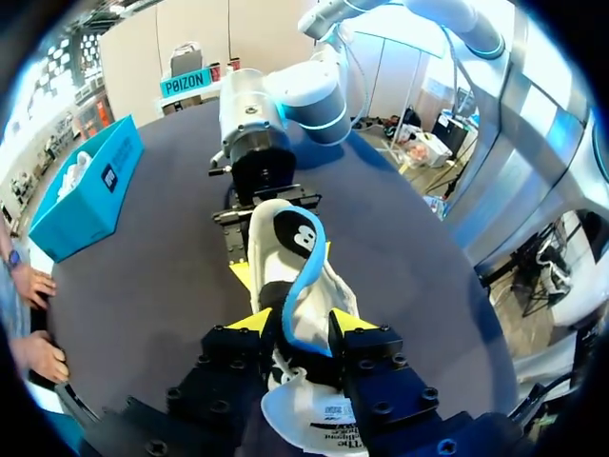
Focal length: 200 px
**Question:** how far pixel 418,113 from the insole at pixel 289,233
(a) 1952cm
(b) 1038cm
(c) 293cm
(d) 552cm
**Answer:** c

**Question:** If I'm looking through this camera, how far away is the insole at pixel 289,233?
(a) 18cm
(b) 4cm
(c) 9cm
(d) 37cm
**Answer:** a

**Question:** How far off is pixel 431,168 from whoever took this picture?
(a) 273cm
(b) 184cm
**Answer:** b

**Question:** Between pixel 450,158 and pixel 309,132, which is further from where the shot was taken?
(a) pixel 450,158
(b) pixel 309,132
**Answer:** a

